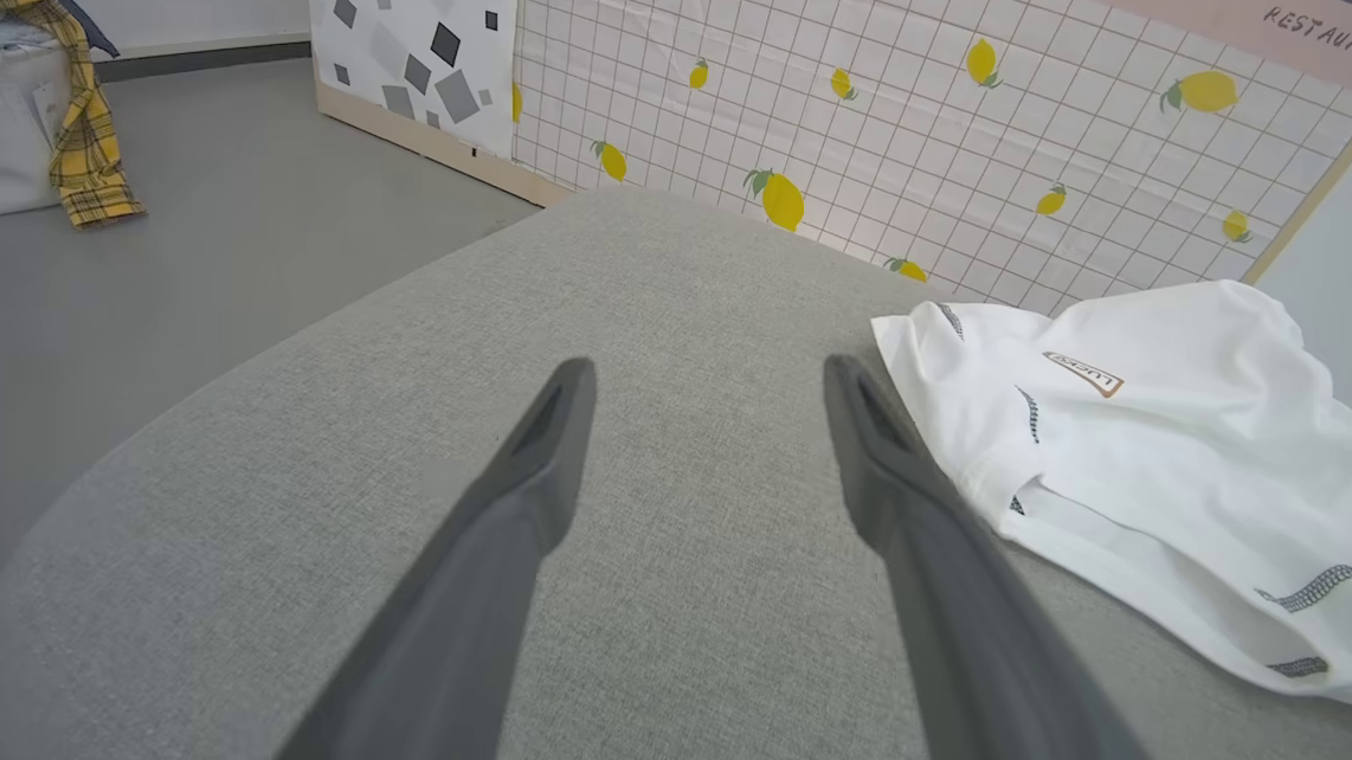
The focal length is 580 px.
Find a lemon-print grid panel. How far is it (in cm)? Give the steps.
Location: (938, 108)
Endpoints: (520, 5), (1289, 216)
Size in the image = √((1289 − 520)² + (216 − 5)²) = 797 px
True size ≈ 122.5 cm
Distance from the camera = focal length × true size ÷ size in the image = 580 × 122.5 ÷ 797 = 89.1 cm
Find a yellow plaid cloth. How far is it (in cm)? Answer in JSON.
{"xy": [72, 108], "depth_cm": 83.5}
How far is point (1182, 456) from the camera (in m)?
0.289
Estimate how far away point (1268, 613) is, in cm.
23.2
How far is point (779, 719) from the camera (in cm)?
19.1
